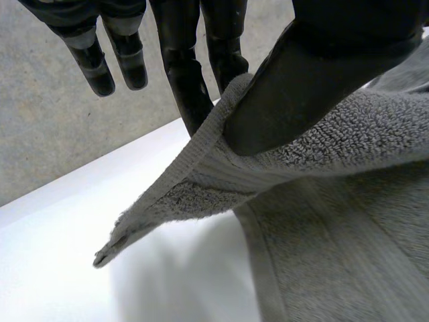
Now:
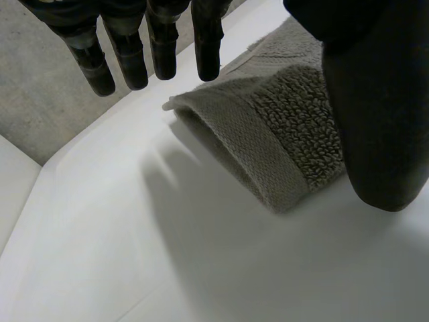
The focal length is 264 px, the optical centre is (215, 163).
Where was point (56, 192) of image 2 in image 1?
out of view
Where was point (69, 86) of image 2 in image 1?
[3, 160]
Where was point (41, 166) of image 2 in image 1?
out of view
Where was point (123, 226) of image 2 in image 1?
out of view
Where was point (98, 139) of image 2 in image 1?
[14, 235]
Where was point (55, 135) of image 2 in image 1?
out of view
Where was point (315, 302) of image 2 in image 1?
out of view
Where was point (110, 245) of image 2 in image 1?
out of view
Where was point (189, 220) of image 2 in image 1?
out of view
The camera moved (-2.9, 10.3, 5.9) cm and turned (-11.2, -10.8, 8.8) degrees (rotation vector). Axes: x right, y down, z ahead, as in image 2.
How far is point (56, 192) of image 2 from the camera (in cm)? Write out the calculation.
In image 1: out of view, so can't triangulate
Estimated depth: about 34.8 cm
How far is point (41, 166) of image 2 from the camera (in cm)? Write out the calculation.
In image 1: out of view, so can't triangulate
Estimated depth: about 57.3 cm
